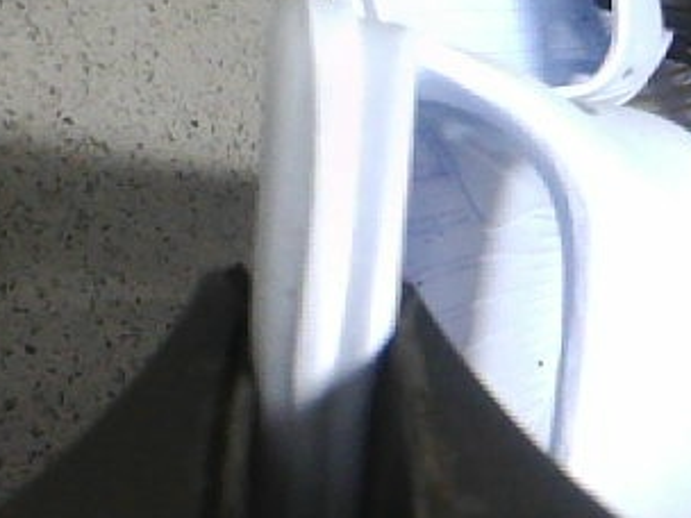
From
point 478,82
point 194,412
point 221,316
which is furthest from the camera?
point 478,82

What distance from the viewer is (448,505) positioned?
0.078 m

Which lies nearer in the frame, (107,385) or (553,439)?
(553,439)

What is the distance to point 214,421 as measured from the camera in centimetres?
9.1

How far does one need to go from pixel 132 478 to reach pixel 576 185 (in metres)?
0.091

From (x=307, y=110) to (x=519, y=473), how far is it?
0.046 metres

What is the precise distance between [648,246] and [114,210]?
0.152 meters

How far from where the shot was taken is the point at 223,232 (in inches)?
12.02

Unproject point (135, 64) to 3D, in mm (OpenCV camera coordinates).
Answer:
(-57, -52, 297)

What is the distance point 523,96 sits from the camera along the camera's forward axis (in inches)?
5.94

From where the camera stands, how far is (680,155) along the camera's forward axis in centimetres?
18.2

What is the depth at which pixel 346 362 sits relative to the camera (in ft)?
0.357

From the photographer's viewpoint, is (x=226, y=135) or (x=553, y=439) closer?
(x=553, y=439)

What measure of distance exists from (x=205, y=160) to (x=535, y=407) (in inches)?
5.90

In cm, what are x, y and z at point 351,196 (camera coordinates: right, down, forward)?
(0.1, -0.6, 11.3)

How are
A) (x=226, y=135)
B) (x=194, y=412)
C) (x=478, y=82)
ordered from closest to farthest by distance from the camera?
(x=194, y=412)
(x=478, y=82)
(x=226, y=135)

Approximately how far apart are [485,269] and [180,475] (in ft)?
0.377

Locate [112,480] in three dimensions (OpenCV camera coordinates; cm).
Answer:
(-1.6, 1.5, 7.9)

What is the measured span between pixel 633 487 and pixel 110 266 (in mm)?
148

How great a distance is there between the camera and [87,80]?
0.920 feet

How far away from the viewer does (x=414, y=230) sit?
0.619 ft

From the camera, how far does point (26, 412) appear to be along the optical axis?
0.240 metres

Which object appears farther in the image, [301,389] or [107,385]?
[107,385]
